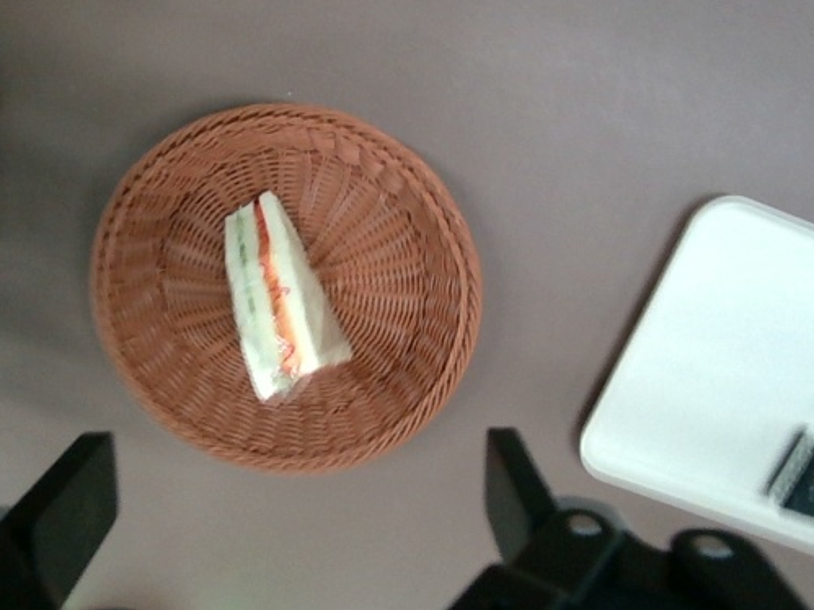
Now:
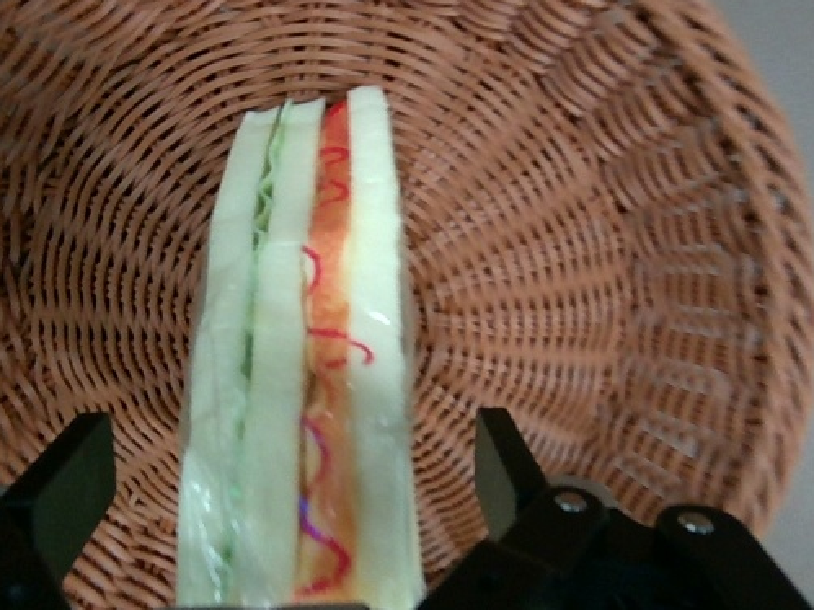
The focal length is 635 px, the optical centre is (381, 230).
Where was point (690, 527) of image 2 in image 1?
on the gripper
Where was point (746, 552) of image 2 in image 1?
on the gripper
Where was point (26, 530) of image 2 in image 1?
on the gripper
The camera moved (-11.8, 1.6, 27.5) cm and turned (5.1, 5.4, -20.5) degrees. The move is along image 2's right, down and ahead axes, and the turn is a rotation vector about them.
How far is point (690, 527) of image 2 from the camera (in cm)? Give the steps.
Match in image 1: it moves with the camera, so can't triangulate
Depth by eye ≈ 10.1 cm
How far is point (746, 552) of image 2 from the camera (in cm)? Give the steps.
Match in image 1: it moves with the camera, so can't triangulate
Depth by eye ≈ 9.5 cm
